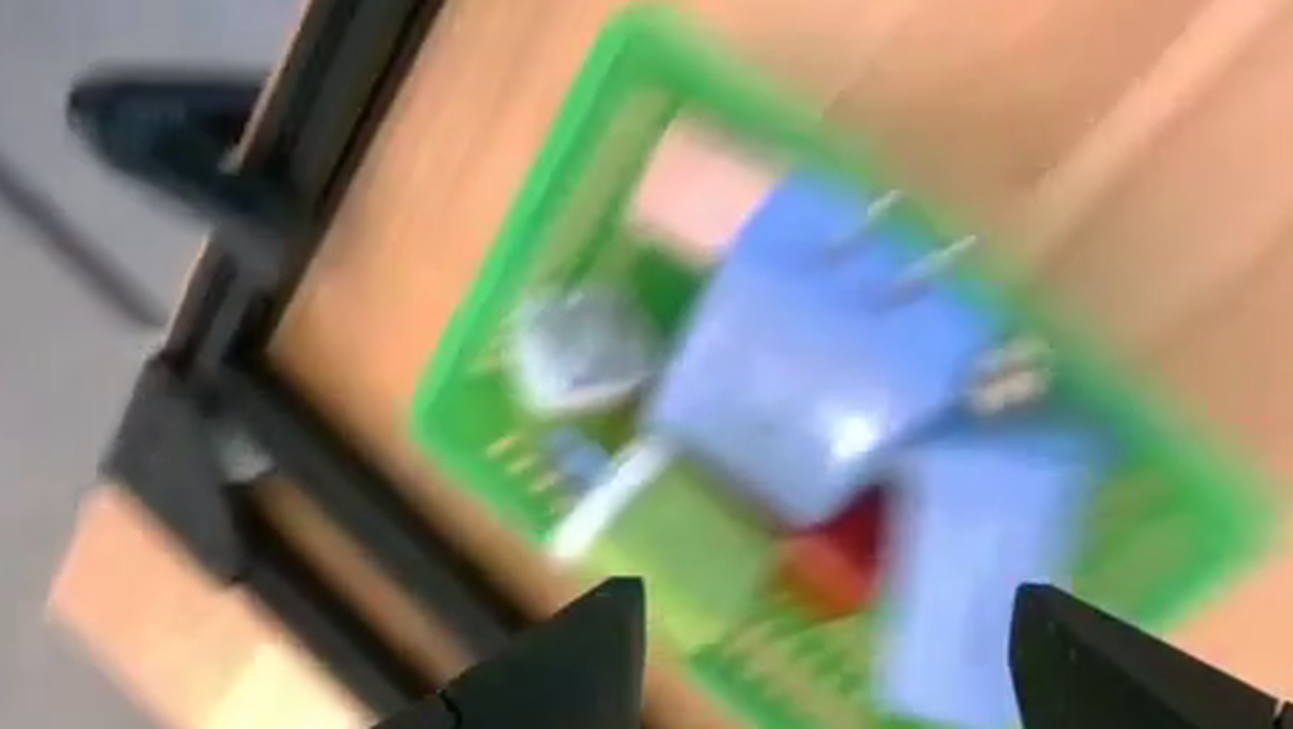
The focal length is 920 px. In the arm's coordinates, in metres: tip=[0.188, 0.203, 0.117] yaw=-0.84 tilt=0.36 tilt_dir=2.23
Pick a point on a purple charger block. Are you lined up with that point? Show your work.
Purple charger block: at (993, 489)
Where the gripper would land: (911, 476)
Error right in the picture ≈ 0.014 m
Error up in the picture ≈ -0.001 m
Picture right, in the arm's axes = (cos(yaw), sin(yaw)) = (cos(-0.84), sin(-0.84)) = (0.667, -0.745)
Picture up, in the arm's axes = (-sin(yaw), cos(yaw)) = (0.745, 0.667)
Move = error right × picture right + error up × picture up = 0.014 × (0.667, -0.745) + (-0.001) × (0.745, 0.667) = (0.009, -0.011) m
Goal = tip + move = (0.188, 0.203) + (0.009, -0.011) = (0.197, 0.192) m
Distance to move = √(0.009² + (-0.011)²) = 0.014 m
Lined up (within 0.02 m)? 0.014 < 0.02, so yes
